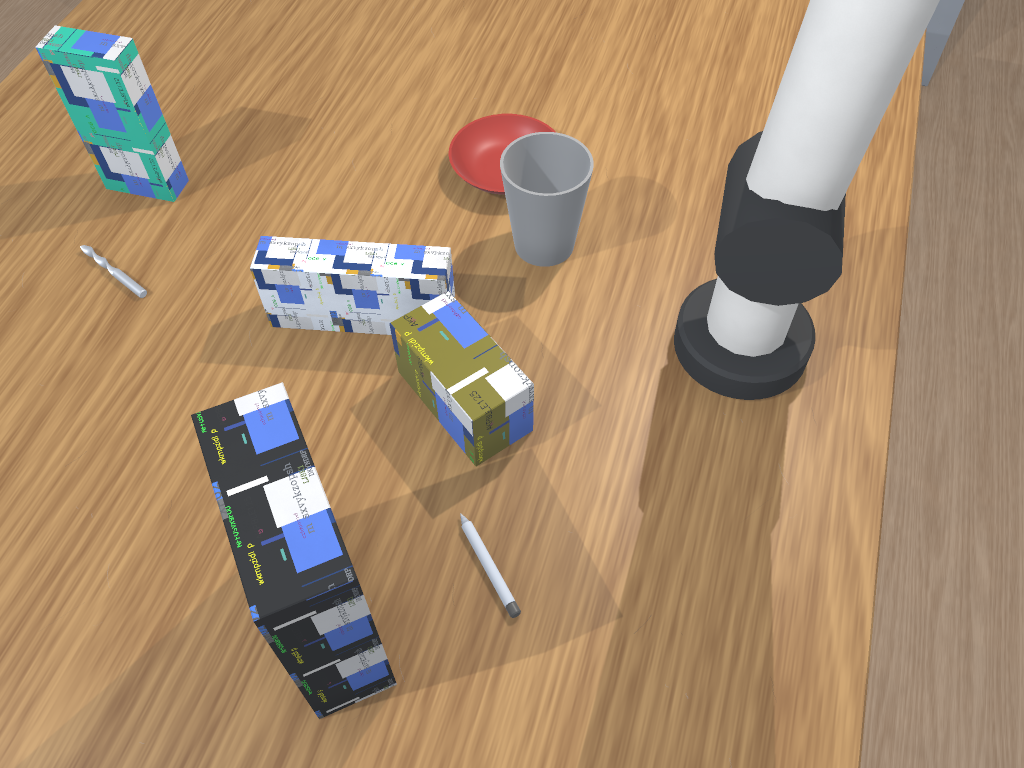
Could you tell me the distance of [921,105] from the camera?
2238mm

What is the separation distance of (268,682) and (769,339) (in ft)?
1.636

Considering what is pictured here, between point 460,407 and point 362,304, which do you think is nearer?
point 460,407

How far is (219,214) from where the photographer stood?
38.27 inches

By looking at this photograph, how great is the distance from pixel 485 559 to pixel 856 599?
0.969ft

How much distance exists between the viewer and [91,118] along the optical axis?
0.909 m

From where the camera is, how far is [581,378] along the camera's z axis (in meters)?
0.847

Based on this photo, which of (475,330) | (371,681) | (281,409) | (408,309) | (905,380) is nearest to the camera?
(281,409)

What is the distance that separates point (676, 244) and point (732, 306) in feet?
0.598

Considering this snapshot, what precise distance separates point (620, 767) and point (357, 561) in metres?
0.258

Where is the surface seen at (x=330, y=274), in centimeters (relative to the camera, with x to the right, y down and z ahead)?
(-16.1, -9.7, 81.1)

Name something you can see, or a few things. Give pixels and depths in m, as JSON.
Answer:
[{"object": "box", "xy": [346, 282], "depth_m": 0.818}, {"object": "pen", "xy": [490, 568], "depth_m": 0.730}]

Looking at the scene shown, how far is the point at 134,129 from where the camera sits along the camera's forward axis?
35.64 inches

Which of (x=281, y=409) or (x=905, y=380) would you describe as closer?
(x=281, y=409)

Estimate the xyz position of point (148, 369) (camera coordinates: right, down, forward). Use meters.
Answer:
(-0.341, -0.014, 0.857)

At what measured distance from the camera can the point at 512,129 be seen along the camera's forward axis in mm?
1024

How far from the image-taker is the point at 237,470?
1.841 feet

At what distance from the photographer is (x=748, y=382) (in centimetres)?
80.5
